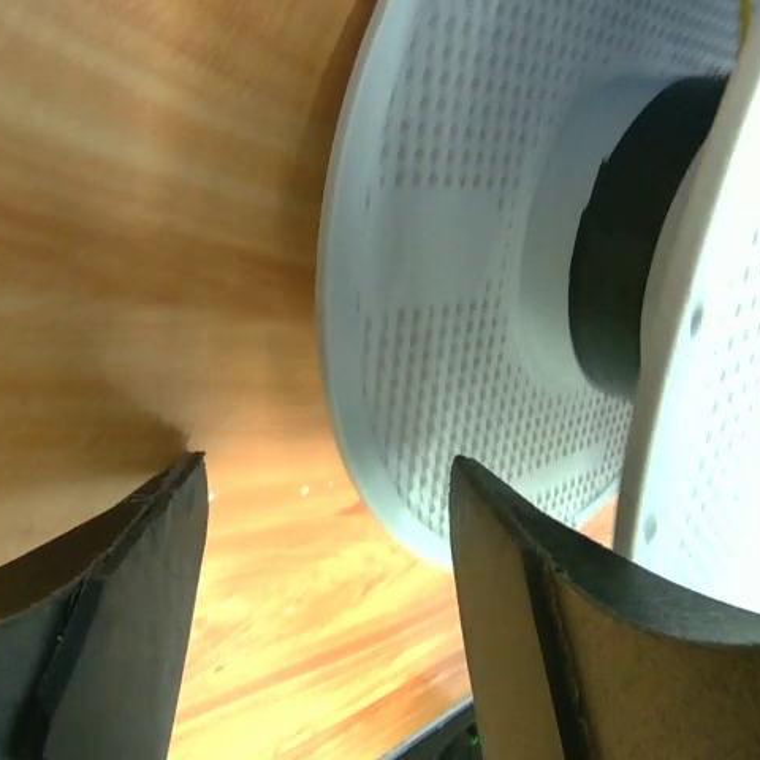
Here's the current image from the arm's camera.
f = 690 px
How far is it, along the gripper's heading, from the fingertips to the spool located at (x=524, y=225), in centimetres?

6.4 centimetres

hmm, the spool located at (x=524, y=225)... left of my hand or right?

Right

